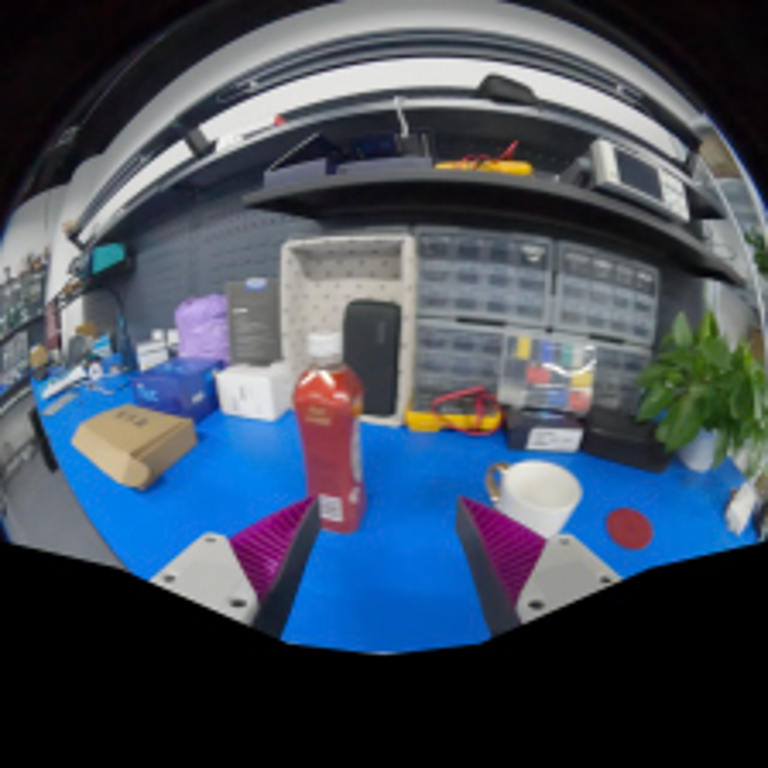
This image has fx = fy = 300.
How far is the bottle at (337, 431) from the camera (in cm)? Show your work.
True size ~ 5.1 cm
Edge pixels: (303, 432), (358, 431)
Apparent size = sqrt((358 - 303)**2 + (432 - 431)**2) = 55 px
Distance = focal length * true size / apparent size = 300 * 5.1 / 55 = 27.8 cm
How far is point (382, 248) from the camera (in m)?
0.520
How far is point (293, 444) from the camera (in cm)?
50.6
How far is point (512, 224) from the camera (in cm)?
60.5
